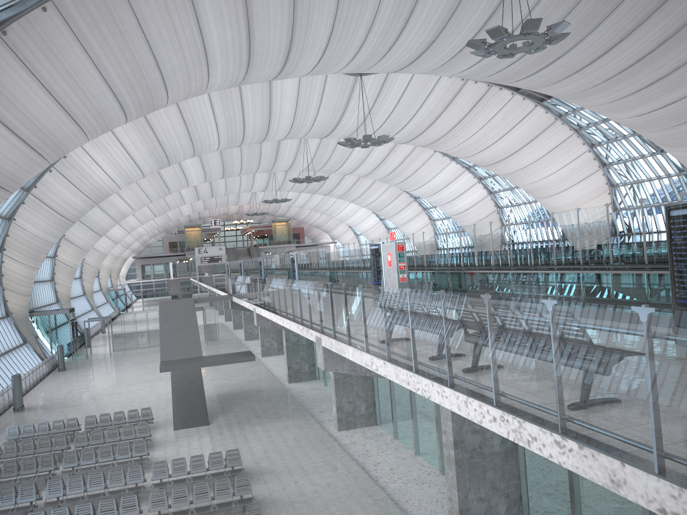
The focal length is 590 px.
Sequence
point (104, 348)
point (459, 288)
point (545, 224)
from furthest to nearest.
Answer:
point (104, 348) > point (459, 288) > point (545, 224)

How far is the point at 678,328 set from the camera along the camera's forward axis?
3.46 metres

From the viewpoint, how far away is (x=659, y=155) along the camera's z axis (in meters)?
45.5

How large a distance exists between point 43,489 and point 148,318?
1266 inches

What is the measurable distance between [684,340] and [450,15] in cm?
2781

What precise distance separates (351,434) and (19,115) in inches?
703

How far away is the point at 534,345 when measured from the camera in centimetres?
488

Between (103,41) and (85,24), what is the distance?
1.02 m

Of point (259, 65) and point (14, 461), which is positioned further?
point (259, 65)

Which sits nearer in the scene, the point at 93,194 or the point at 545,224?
the point at 545,224

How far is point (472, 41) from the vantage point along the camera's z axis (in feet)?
75.4

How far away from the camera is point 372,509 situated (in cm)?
1521

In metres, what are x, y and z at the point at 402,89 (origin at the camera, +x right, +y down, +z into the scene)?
(4.39, -12.56, 44.46)

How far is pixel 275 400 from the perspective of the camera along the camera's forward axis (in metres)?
28.0

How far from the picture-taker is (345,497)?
52.8ft

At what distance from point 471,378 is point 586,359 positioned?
1.84 meters

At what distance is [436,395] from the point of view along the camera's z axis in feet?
22.6

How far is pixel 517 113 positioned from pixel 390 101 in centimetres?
1052

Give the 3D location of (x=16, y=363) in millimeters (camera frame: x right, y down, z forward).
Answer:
(-21048, 6800, 38289)

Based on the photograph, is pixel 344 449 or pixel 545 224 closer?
pixel 545 224

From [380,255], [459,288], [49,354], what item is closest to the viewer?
[459,288]

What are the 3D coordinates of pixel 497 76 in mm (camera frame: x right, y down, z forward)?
(9251, -10903, 35746)

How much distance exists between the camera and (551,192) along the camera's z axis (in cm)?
5468
